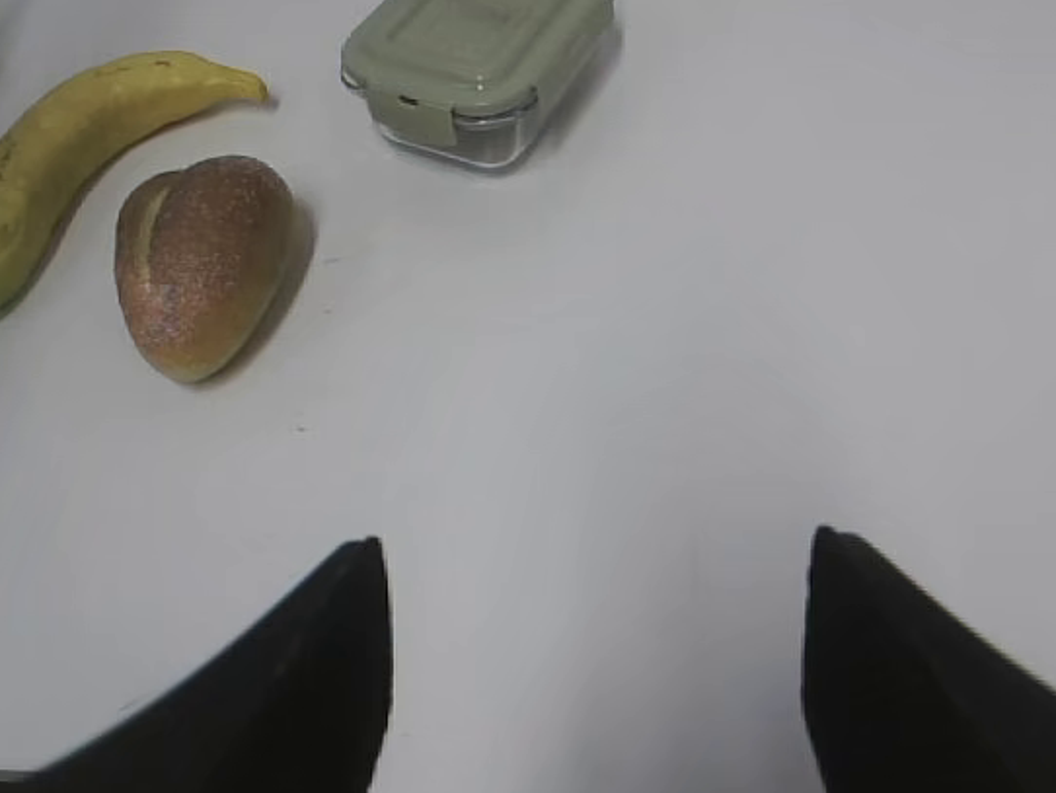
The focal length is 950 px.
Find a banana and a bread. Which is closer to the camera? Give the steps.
Banana: at (30, 182), depth ≈ 44.9 cm
Bread: at (203, 230), depth ≈ 38.6 cm
Depths: 38.6 < 44.9
Answer: bread
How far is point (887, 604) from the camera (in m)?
0.098
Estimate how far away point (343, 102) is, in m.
0.525
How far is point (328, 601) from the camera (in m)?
0.099
